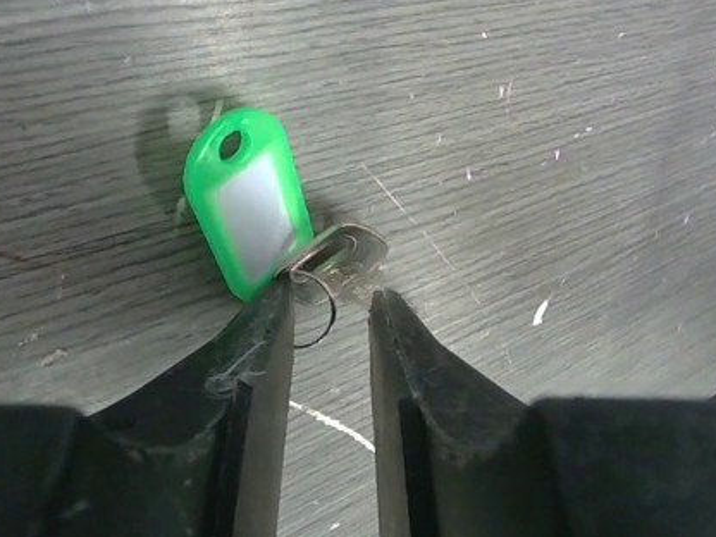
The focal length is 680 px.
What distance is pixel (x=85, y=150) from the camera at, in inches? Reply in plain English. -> Pixel (x=85, y=150) sits 4.4 in from the camera.
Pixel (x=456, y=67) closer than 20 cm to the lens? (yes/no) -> yes
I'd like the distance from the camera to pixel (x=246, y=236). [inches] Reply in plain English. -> The camera is separated from pixel (x=246, y=236) by 5.1 in.
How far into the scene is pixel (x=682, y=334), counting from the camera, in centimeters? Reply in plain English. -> From the lens, pixel (x=682, y=334) is about 30.2 cm away.
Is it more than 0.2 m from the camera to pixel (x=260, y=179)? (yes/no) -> no
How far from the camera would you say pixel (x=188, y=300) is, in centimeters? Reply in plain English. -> The camera is separated from pixel (x=188, y=300) by 13.9 cm.
